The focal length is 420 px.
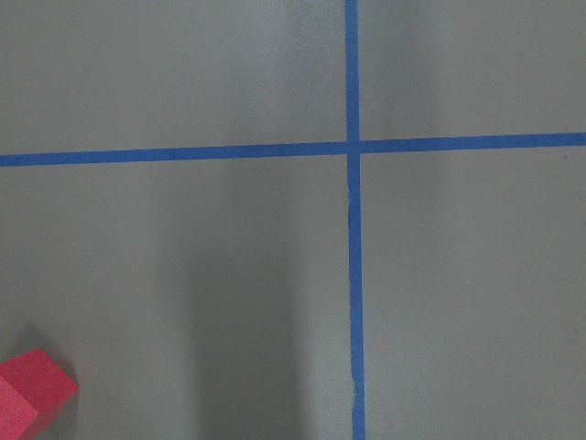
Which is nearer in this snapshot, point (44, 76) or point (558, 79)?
point (558, 79)

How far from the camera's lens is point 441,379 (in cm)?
33.7

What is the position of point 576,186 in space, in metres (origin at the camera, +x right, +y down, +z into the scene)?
(0.221, -0.025, 0.328)

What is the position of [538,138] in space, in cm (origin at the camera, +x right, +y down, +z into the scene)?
(19.2, -6.2, 32.9)

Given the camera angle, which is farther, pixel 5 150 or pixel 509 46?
pixel 5 150

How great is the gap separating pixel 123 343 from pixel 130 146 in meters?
0.166

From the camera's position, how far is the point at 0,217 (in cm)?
36.5

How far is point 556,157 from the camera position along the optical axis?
32.9 cm

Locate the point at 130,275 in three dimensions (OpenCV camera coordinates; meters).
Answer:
(-0.137, 0.048, 0.356)

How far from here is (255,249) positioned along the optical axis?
34.8cm

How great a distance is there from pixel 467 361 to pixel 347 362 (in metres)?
0.095

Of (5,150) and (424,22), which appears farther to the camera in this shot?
(5,150)

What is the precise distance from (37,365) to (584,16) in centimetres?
51.7

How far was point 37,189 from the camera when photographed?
362mm

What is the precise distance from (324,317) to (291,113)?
6.64 inches

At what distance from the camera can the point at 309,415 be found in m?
0.345

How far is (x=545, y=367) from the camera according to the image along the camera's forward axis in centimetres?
33.1

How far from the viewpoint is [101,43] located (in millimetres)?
357

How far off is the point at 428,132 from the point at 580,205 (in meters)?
0.130

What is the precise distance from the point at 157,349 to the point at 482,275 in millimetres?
273

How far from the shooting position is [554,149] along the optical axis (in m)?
0.329
